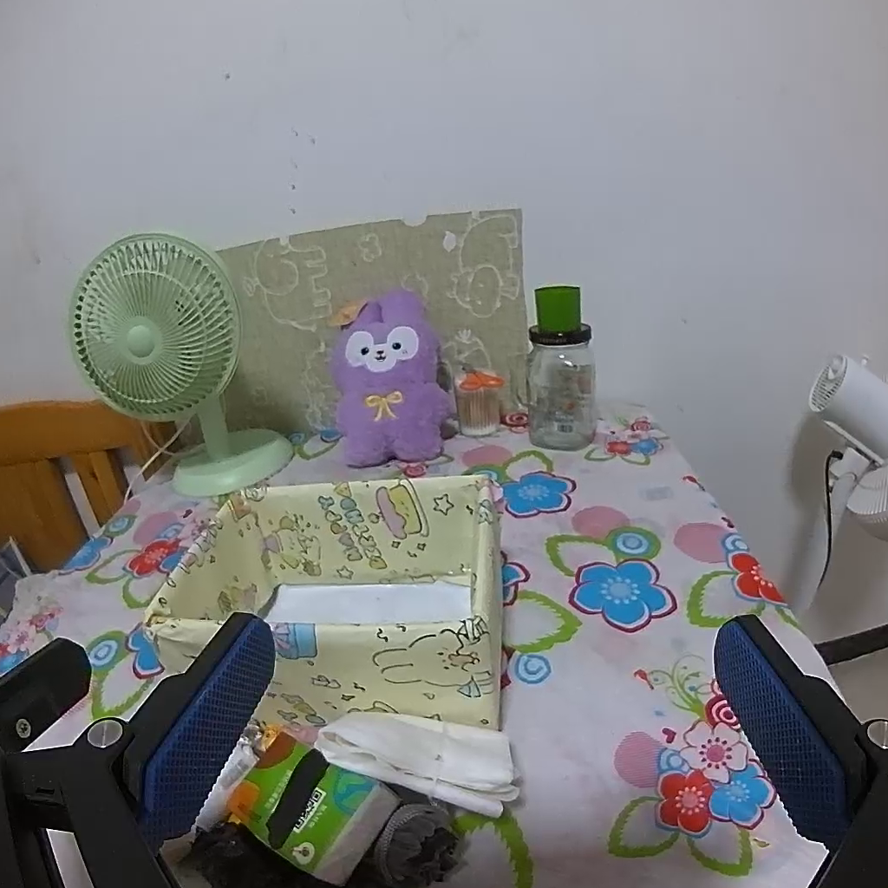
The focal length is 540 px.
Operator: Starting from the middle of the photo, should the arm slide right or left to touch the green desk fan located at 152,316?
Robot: left
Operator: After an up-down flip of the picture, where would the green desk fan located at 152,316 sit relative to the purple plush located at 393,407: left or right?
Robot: left
